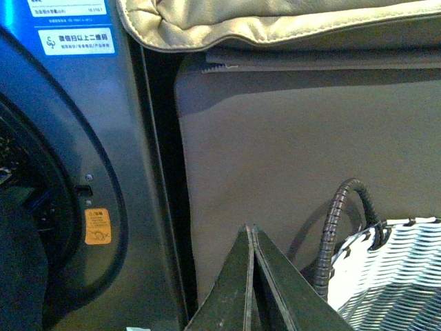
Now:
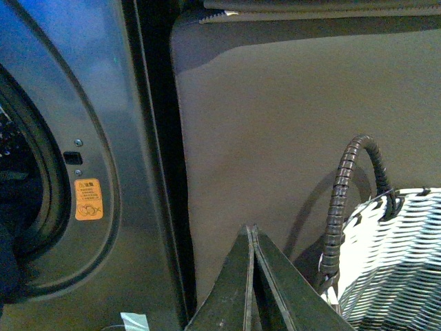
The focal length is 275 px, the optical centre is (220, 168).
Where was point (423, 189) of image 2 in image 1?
[409, 220]
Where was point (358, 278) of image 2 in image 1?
[350, 299]
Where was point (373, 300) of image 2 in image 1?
[366, 316]
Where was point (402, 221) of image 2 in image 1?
[390, 248]
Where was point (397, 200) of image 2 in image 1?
[384, 231]
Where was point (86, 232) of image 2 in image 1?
[95, 254]
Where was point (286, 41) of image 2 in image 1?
[282, 90]
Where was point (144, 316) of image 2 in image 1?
[148, 330]
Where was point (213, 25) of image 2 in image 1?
[215, 75]
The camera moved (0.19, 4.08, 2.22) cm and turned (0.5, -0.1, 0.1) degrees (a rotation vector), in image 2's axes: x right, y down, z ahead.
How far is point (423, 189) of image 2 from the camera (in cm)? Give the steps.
In image 1: (409, 220)
Lens distortion: small
Corrected for the turn = (409, 220) rotated by (-0.5, 0.1, -0.1) degrees = (410, 222)
Parallax in y = 222 - 189 = 33 px
Pixels from centre = 222 - 168 = 54 px
Depth = (focal length · move down - pixels from centre · move ahead) / parallax = (275 · 4.08 - 54 · 2.22) / 33 = (1122 - 119.88) / 33 = 1002.12 / 33 = 30.4 cm
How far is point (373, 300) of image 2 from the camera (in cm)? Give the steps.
In image 1: (366, 316)
Lens distortion: small
Corrected for the turn = (366, 316) rotated by (-0.5, 0.1, -0.1) degrees = (368, 319)
Parallax in y = 319 - 300 = 19 px
Pixels from centre = 319 - 168 = 151 px
Depth = (focal length · move down - pixels from centre · move ahead) / parallax = (275 · 4.08 - 151 · 2.22) / 19 = (1122 - 335.22) / 19 = 786.78 / 19 = 41.4 cm
